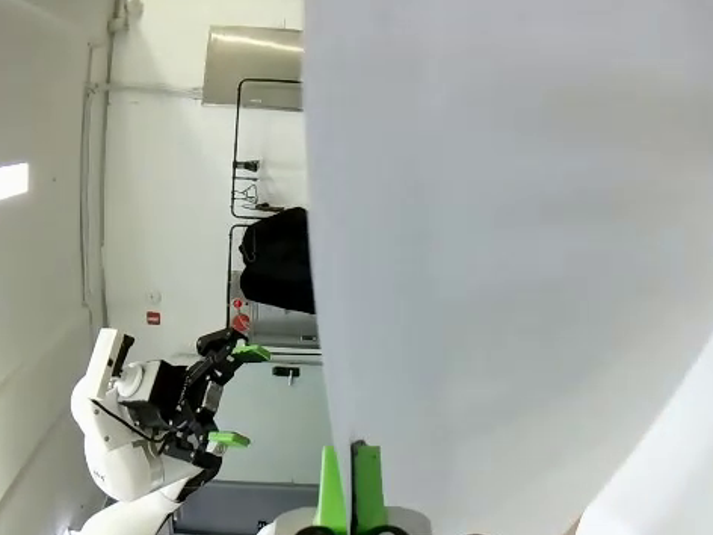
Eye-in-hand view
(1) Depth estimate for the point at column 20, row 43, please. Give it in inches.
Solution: 101.4
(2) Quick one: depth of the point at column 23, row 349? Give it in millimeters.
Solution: 2952
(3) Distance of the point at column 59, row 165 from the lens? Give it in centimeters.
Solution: 338.8
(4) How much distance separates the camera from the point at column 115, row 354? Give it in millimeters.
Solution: 541
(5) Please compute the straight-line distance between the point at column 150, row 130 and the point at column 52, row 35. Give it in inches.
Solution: 48.3
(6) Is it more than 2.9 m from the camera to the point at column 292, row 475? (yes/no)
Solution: Yes.
